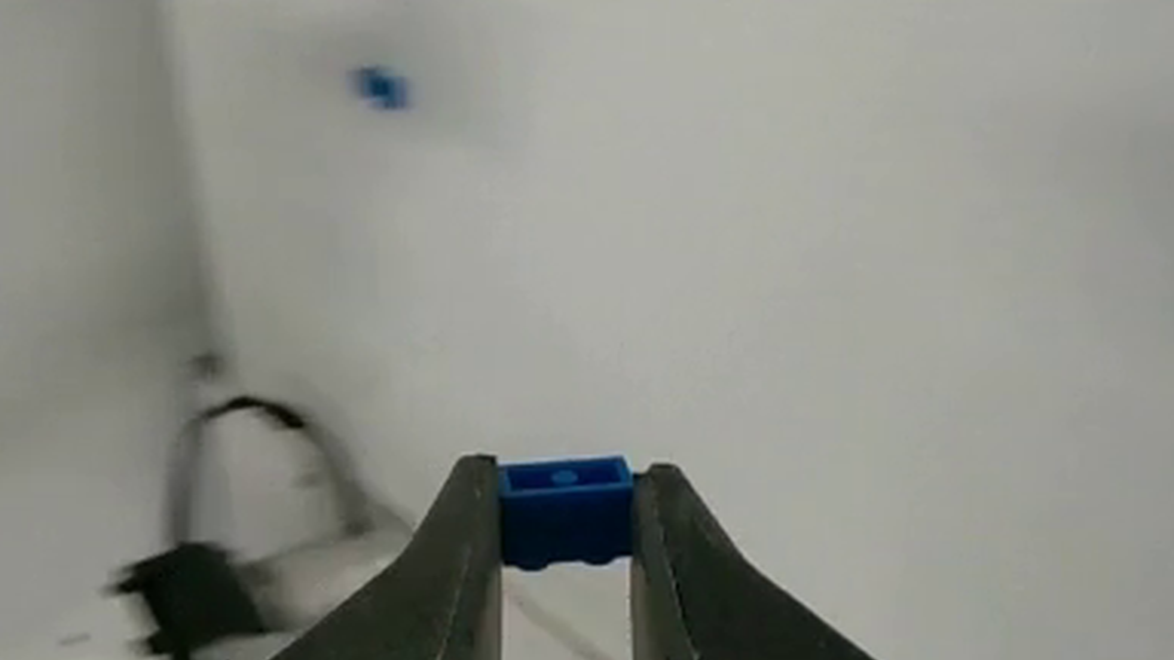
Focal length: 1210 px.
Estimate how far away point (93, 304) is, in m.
1.00
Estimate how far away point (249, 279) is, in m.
0.83
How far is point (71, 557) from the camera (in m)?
1.04
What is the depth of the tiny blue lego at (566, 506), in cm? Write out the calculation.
True span ≈ 1.1 cm
Opposite edges: (563, 459), (570, 560)
Apparent span = sqrt((570 - 563)^2 + (560 - 459)^2) = 101 px
Depth = focal length * true span / apparent span = 1210 * 1.1 / 101 = 13.2 cm
